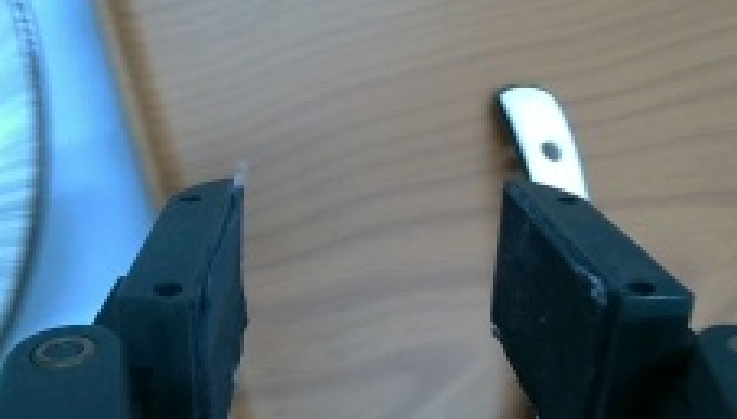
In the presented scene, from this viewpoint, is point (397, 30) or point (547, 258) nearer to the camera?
point (547, 258)

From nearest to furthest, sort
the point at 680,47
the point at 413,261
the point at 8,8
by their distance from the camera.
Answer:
1. the point at 8,8
2. the point at 413,261
3. the point at 680,47

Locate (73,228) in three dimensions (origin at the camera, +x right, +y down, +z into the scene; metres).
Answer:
(-0.063, 0.004, 0.146)

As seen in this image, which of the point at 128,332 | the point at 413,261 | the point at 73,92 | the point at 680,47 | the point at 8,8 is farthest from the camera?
the point at 680,47

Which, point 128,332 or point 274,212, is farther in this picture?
point 274,212

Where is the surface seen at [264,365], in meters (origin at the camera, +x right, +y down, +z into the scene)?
(-0.023, 0.034, 0.153)

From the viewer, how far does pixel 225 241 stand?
9.3 cm

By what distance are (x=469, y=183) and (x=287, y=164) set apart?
4.7cm

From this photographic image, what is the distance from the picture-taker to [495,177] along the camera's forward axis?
0.182 m

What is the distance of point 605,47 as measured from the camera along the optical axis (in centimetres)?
20.1

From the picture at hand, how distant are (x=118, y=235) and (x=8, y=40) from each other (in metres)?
0.045

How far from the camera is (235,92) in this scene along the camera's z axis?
0.520ft

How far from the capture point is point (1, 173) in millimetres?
128

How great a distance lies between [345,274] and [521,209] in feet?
0.226

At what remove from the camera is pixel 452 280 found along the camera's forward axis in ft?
0.569

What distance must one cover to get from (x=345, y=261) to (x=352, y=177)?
0.065 feet

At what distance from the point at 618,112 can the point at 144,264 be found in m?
0.155

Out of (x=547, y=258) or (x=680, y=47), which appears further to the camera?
(x=680, y=47)

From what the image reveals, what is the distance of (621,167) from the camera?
198mm

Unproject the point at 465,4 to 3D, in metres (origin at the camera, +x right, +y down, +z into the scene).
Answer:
(0.025, -0.052, 0.185)

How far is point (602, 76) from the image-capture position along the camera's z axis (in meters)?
0.199

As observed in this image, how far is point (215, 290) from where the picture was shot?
86 millimetres
